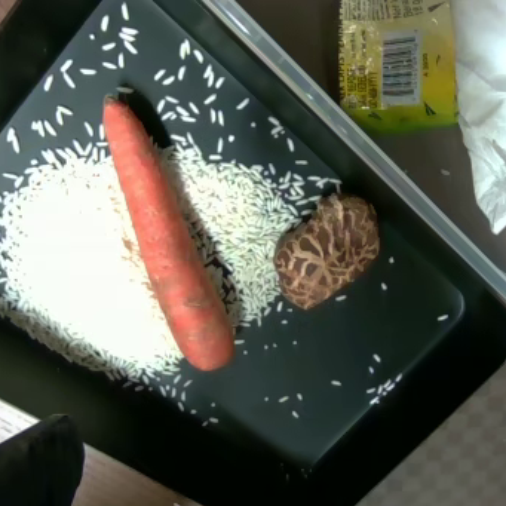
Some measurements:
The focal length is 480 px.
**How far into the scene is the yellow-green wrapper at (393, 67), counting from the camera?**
21.1cm.

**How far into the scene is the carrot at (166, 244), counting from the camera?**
22.1cm.

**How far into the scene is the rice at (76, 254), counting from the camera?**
23.9cm.

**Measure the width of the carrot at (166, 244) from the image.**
2.4cm.

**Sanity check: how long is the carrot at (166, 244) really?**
13.2cm.

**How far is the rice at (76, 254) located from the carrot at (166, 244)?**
5.4cm.

